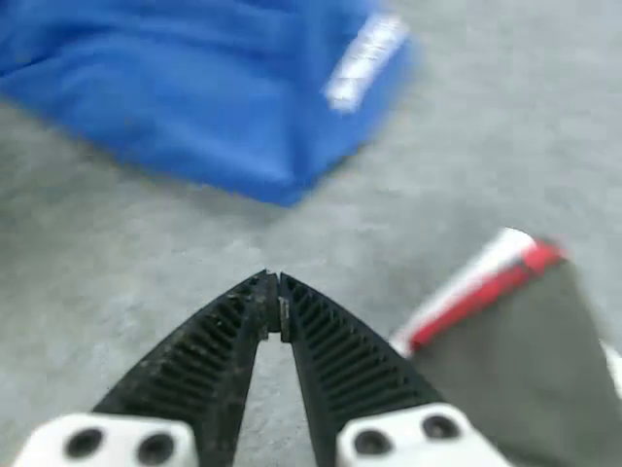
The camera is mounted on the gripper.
Depth estimate for the folded garment at <481, 286>, please. Measure in centimetres. Round it.
Approx. 26 cm
Depth order question: does the spot at pixel <379, 441> come after the spot at pixel <219, 223> going away from the camera?
No
Which one is less deep in the scene, the spot at pixel <611, 79> or the spot at pixel <145, 287>?
The spot at pixel <145, 287>
The spot at pixel <601, 342> — depth in centimetres? Round it.
Approx. 25 cm
Estimate how far the folded garment at <481, 286> lies from the spot at pixel <219, 223> in the physical scene. Measure in centimetres. Round it.
Approx. 15 cm
how far the spot at pixel <601, 342> from the spot at pixel <145, 287>
Measure in centimetres. Round it.
Approx. 25 cm
Please determine how far apart the spot at pixel <379, 441> and the spot at pixel <191, 91> are. Measure in centimetres. Round it.
Approx. 19 cm
